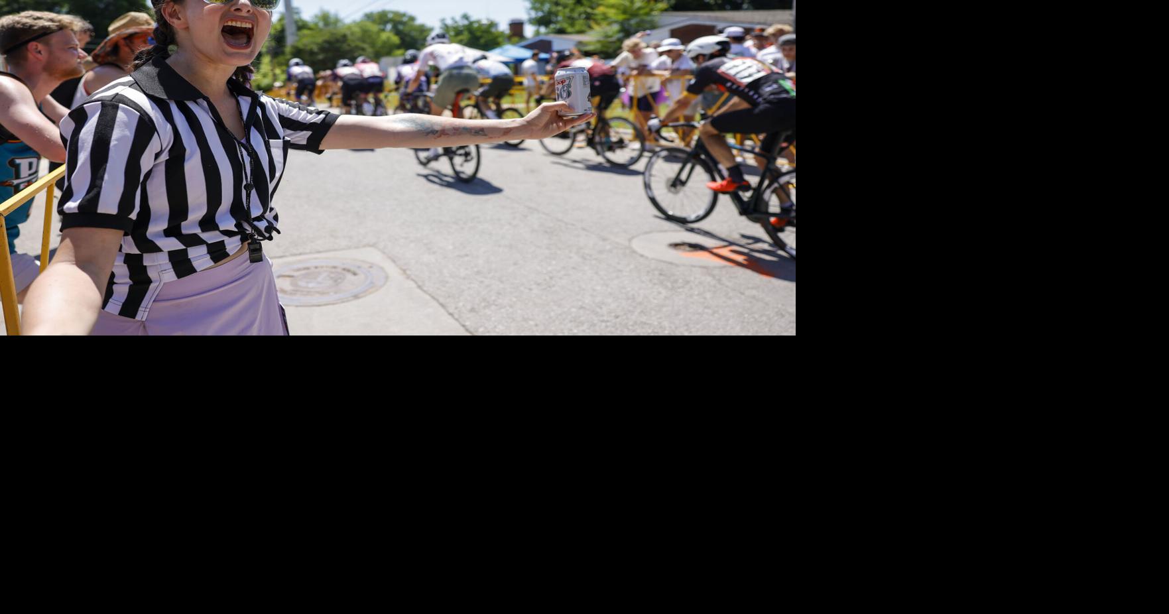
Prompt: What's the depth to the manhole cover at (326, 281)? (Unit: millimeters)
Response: 4723 millimeters.

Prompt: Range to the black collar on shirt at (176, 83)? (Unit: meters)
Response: 1.893 meters.

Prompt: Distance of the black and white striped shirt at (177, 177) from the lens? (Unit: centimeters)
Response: 188.1 centimeters.

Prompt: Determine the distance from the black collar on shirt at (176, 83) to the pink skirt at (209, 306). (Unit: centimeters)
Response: 44.7 centimeters.

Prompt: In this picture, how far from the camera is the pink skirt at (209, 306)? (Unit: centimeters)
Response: 203.9 centimeters.

